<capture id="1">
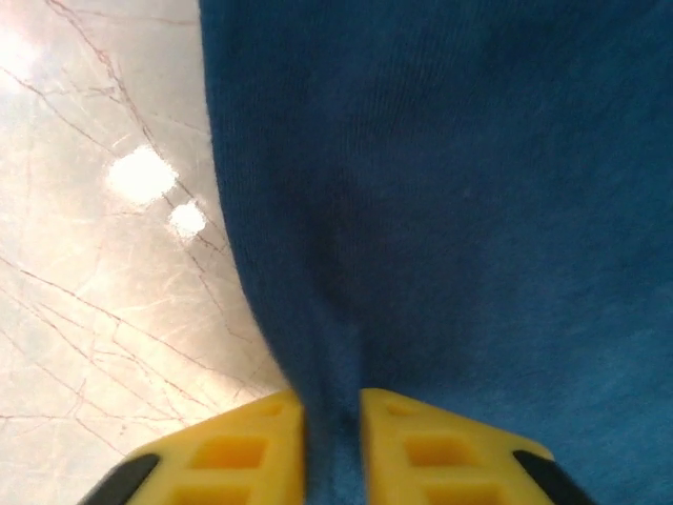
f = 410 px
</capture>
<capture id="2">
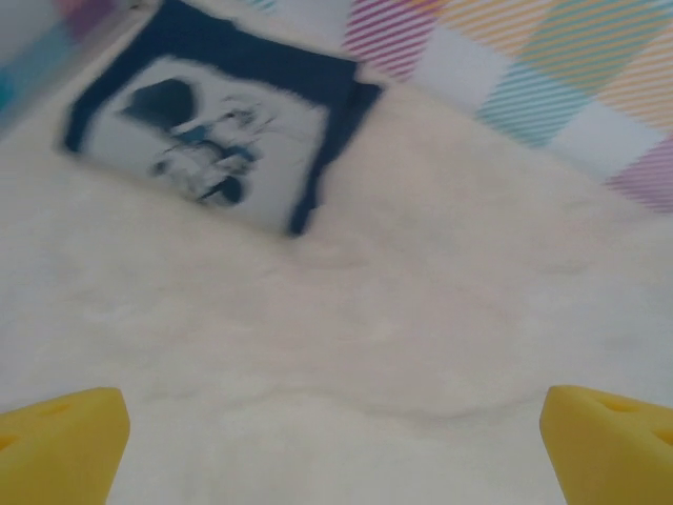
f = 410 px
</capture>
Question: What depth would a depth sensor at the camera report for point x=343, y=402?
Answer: 31 cm

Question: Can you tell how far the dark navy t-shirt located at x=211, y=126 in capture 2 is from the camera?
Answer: 36 cm

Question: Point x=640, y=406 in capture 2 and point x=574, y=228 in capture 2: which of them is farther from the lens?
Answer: Point x=574, y=228 in capture 2

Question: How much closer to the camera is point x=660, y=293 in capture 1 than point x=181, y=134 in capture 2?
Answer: 26 cm

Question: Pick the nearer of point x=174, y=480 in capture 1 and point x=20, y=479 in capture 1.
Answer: Point x=174, y=480 in capture 1

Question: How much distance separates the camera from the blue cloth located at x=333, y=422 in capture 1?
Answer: 9 cm

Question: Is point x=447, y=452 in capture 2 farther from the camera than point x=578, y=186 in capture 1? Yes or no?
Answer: Yes

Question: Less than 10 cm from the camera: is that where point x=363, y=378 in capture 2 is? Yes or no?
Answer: No

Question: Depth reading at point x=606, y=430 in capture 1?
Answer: 11 cm

